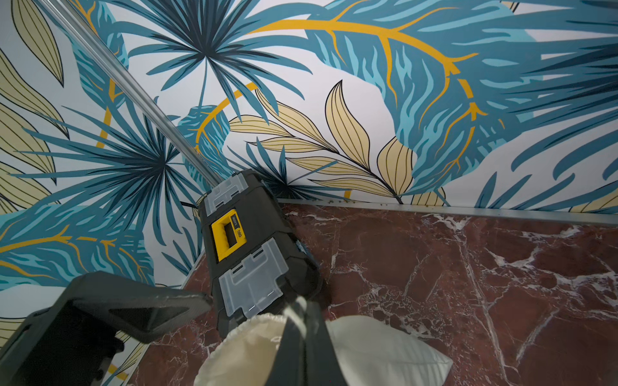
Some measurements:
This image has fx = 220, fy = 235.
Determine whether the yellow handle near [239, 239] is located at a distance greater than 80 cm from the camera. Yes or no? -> no
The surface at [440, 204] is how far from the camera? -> 56.9 cm
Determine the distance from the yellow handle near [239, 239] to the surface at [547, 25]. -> 58.8 cm
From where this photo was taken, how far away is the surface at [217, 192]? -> 62.7 cm
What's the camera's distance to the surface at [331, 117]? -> 49.4 cm
